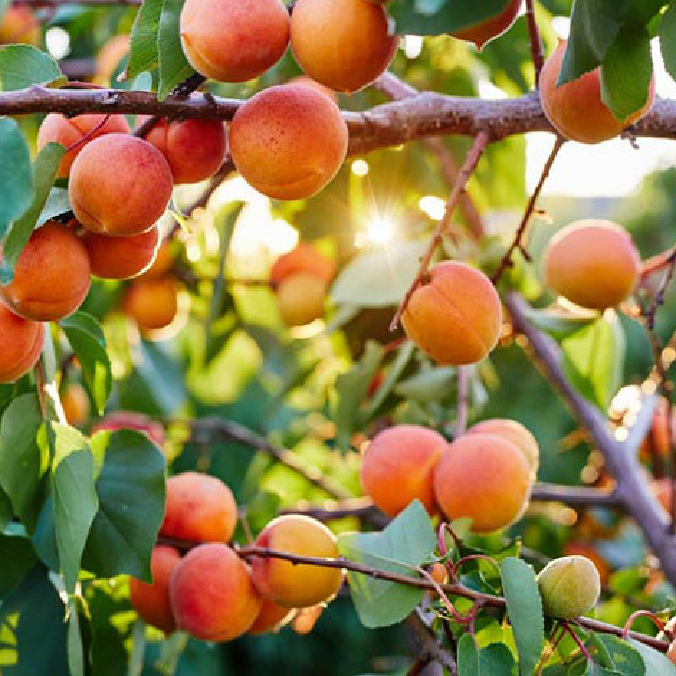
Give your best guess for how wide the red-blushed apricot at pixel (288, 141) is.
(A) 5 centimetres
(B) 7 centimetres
A
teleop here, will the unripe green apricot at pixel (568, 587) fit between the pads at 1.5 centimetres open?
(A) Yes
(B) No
B
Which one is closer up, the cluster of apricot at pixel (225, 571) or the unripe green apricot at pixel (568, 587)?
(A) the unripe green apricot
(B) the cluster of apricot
A
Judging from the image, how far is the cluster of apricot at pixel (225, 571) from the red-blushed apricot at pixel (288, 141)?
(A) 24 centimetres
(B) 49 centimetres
A
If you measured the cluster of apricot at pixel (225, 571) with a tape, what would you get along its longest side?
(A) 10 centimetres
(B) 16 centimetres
A
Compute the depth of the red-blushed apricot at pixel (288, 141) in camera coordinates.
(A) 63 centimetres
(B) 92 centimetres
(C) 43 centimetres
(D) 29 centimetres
A
